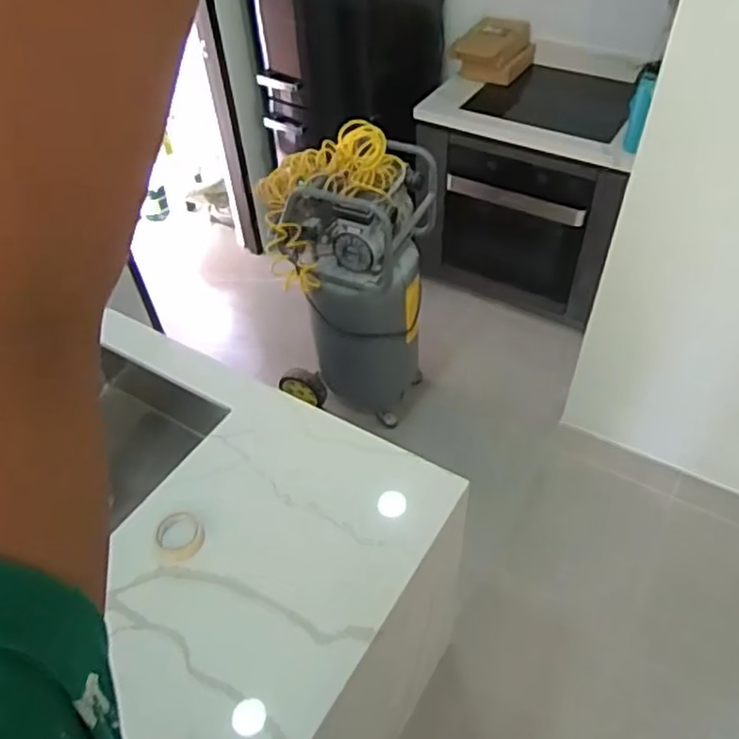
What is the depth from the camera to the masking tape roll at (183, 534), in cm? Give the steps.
Opposite edges: (180, 511), (180, 562)
Physical span parallel to the image plane ≈ 10.2 cm
Apparent span = 562 − 511 = 51 px
Focal length ≈ 650 px
Distance from the camera = focal length × physical span / apparent span = 650 × 10.2 / 51 = 130.0 cm
